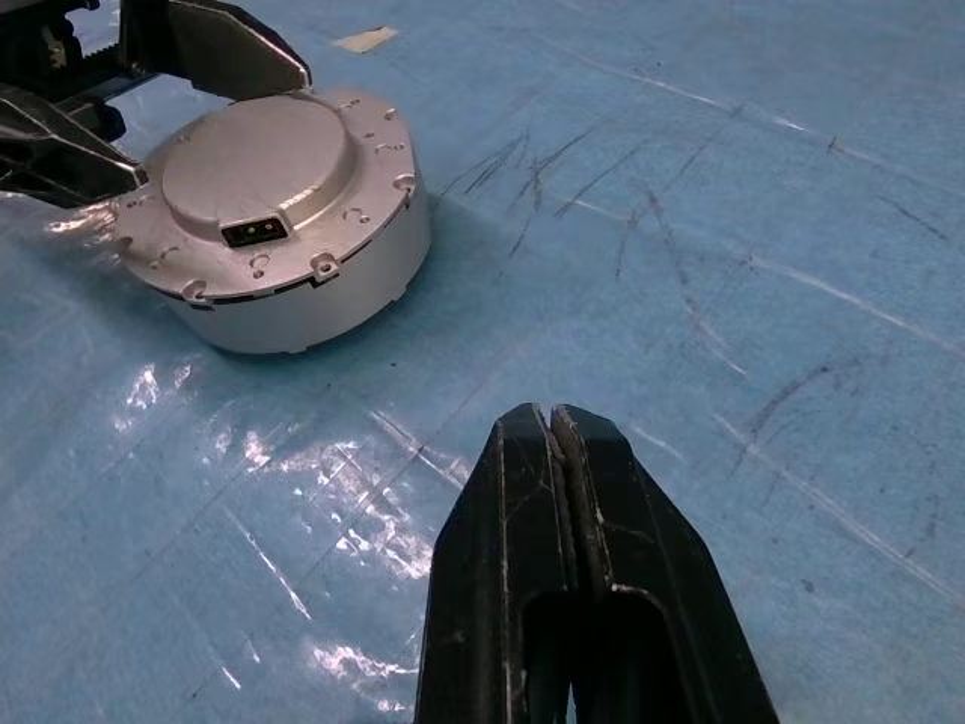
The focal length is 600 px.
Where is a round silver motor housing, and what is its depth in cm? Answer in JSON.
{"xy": [276, 227], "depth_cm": 16.1}
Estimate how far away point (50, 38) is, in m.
0.183
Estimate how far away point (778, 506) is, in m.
0.139
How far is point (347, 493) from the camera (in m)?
0.161
